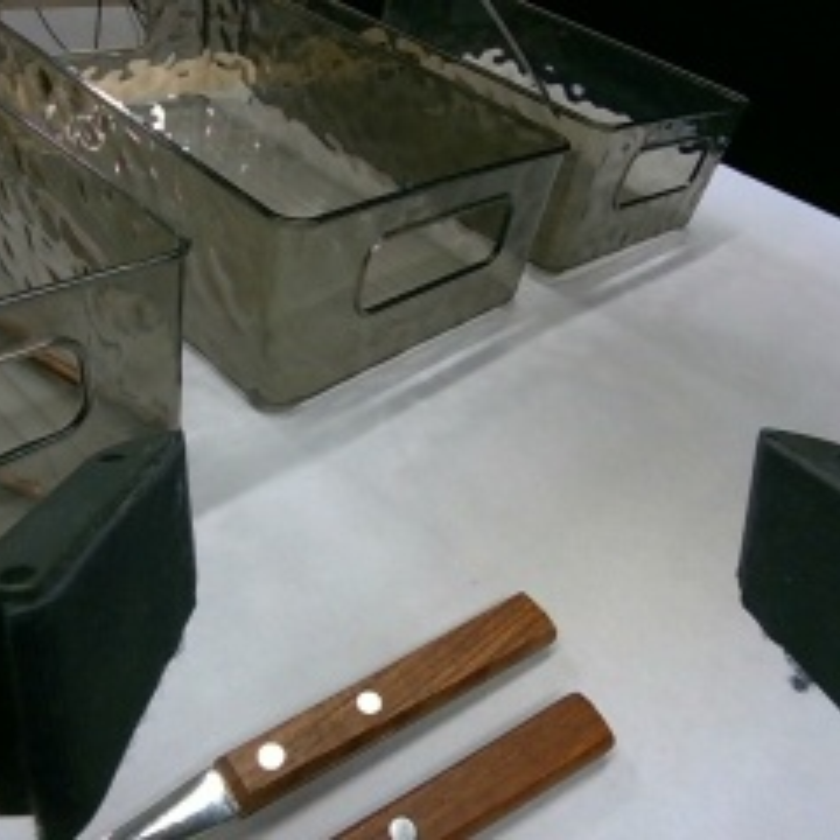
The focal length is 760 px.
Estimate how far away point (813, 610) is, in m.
0.086
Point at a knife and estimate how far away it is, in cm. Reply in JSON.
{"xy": [456, 659], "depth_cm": 19.7}
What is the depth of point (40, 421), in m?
0.240
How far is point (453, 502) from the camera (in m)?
0.253
